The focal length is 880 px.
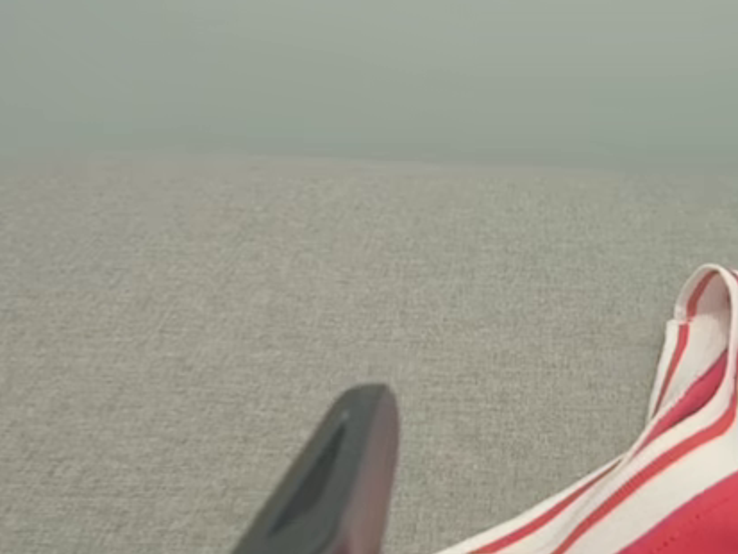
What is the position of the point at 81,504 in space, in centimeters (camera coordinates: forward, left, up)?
(25.1, 7.4, -6.1)

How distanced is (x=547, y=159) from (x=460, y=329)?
1.447 feet

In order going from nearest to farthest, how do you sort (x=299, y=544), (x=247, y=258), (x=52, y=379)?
1. (x=299, y=544)
2. (x=52, y=379)
3. (x=247, y=258)

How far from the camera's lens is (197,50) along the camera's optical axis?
2.370 ft

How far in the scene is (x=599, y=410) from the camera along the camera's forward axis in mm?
255

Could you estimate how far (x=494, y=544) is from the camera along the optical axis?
0.216m

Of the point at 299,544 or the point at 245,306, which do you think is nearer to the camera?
the point at 299,544

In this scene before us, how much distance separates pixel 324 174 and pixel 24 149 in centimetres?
43.2

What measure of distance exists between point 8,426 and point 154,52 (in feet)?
1.634

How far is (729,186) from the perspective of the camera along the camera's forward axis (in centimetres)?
40.0

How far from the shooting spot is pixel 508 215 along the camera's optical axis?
38.3cm

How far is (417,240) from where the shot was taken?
36.3 centimetres

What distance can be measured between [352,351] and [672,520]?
0.463 ft

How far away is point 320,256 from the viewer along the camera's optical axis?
35.6 centimetres

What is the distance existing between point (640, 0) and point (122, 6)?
1.247 feet

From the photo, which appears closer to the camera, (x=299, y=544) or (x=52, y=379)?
(x=299, y=544)

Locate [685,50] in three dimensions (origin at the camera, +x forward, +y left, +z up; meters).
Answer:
(0.648, -0.238, 0.174)

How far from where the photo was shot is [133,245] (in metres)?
0.375

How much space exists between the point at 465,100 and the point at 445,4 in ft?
0.243

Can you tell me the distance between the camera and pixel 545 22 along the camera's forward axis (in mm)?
659

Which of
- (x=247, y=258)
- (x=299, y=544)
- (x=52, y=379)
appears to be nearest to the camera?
(x=299, y=544)

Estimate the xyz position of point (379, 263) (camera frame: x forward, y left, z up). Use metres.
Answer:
(0.347, -0.005, 0.005)
